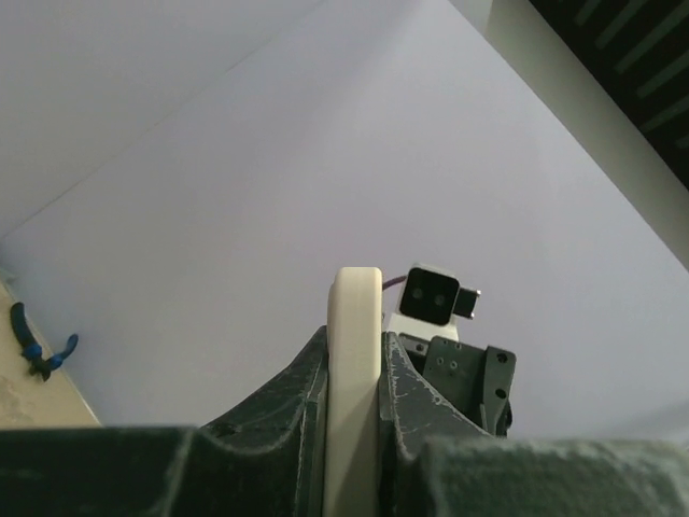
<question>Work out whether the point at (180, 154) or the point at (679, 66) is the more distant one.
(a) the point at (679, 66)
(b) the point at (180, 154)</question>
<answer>a</answer>
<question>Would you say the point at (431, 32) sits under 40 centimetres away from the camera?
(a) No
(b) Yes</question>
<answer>a</answer>
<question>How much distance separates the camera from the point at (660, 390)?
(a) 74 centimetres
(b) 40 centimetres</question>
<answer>a</answer>
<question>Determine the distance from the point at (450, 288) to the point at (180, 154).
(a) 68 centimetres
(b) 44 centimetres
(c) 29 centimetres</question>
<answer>a</answer>
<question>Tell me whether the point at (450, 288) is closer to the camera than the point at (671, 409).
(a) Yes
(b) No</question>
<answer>a</answer>
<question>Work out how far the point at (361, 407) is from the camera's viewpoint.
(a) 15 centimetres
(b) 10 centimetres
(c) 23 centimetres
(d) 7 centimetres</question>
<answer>b</answer>
